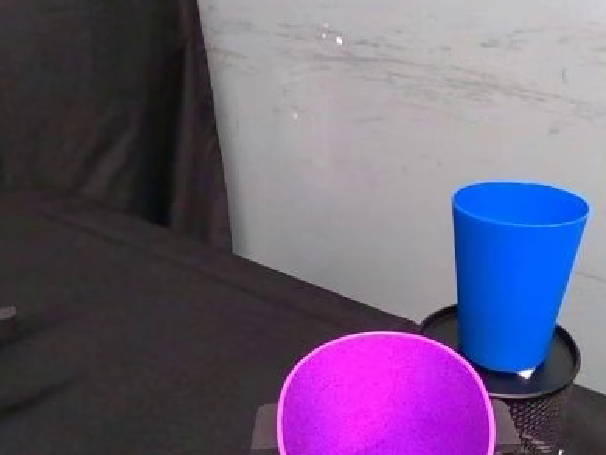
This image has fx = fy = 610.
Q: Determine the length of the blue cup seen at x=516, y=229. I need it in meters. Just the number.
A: 0.097
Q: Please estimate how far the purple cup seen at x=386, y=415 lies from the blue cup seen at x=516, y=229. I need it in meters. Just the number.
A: 0.125
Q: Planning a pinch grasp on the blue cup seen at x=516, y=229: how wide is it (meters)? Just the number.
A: 0.051
